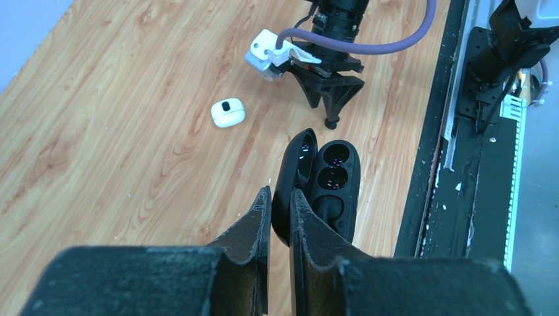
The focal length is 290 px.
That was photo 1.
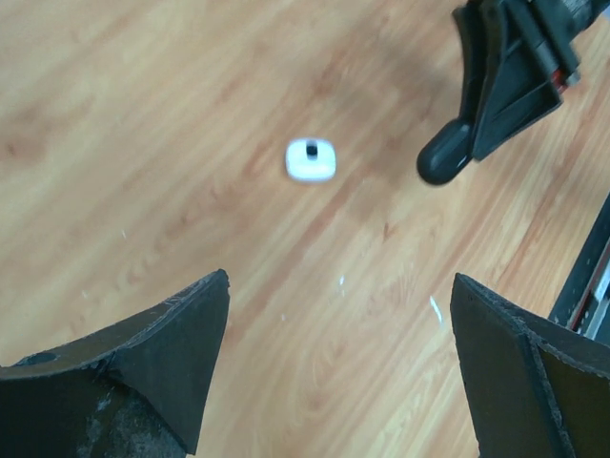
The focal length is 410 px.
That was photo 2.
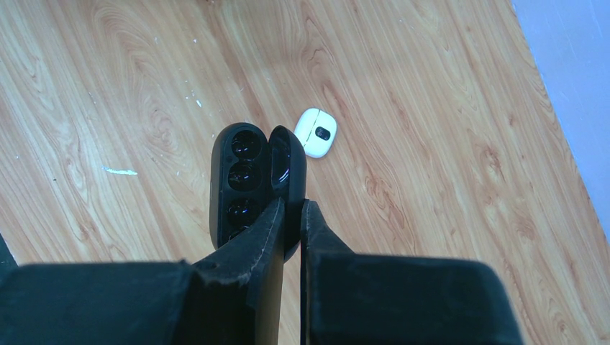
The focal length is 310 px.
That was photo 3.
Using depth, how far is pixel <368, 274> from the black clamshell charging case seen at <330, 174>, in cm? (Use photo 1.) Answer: distance from pixel <368, 274> to the black clamshell charging case seen at <330, 174> is roughly 12.0 cm
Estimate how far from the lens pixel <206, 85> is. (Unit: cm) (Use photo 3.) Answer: The camera sees pixel <206, 85> at a depth of 33.9 cm.
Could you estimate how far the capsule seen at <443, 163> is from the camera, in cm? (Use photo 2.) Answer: The capsule seen at <443, 163> lies at roughly 33.8 cm from the camera.
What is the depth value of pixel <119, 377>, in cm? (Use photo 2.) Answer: The distance between the lens and pixel <119, 377> is 7.7 cm.
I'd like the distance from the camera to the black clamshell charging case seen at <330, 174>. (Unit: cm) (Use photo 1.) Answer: Looking through the camera, the black clamshell charging case seen at <330, 174> is about 15.3 cm away.
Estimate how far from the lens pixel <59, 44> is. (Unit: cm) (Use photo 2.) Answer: The distance from the camera to pixel <59, 44> is 47.2 cm.
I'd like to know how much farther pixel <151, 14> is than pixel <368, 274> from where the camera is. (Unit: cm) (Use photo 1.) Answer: Along the optical axis, pixel <151, 14> lies beyond pixel <368, 274> by 51.5 cm.
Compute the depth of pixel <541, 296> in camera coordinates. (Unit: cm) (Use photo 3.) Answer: Pixel <541, 296> lies at roughly 45.1 cm from the camera.
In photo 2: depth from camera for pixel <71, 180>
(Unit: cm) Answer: The distance between the lens and pixel <71, 180> is 42.9 cm.
